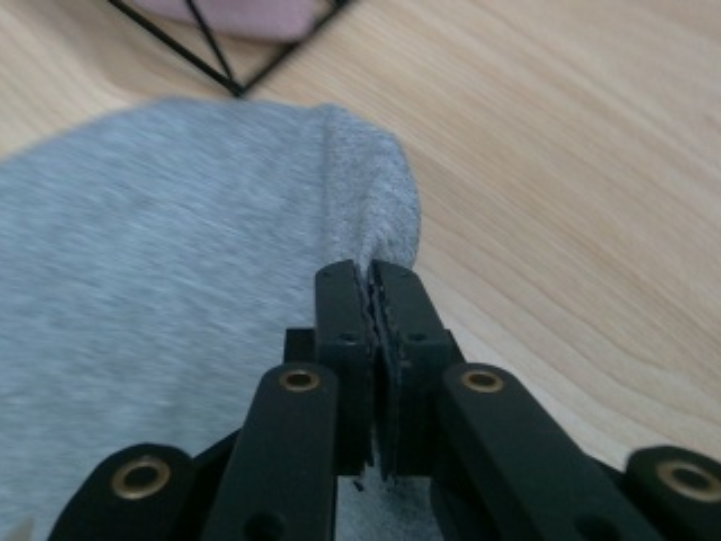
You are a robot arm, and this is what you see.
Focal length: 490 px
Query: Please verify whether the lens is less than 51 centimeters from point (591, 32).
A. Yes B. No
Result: A
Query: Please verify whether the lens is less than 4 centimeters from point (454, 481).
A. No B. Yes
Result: A
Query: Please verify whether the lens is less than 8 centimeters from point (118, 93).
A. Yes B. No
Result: B
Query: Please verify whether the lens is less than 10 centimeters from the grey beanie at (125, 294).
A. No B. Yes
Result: A
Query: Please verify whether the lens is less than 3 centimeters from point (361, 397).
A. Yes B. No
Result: B
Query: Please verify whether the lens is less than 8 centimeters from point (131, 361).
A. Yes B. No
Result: B
